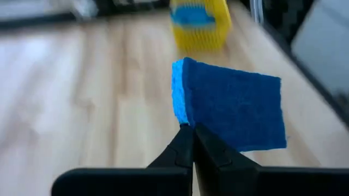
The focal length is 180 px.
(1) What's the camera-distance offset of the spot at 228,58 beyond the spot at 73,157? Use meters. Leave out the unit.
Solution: 0.096
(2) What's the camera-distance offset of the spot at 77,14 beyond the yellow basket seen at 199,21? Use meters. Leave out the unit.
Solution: 0.126
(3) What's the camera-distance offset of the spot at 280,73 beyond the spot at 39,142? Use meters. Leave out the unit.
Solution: 0.050
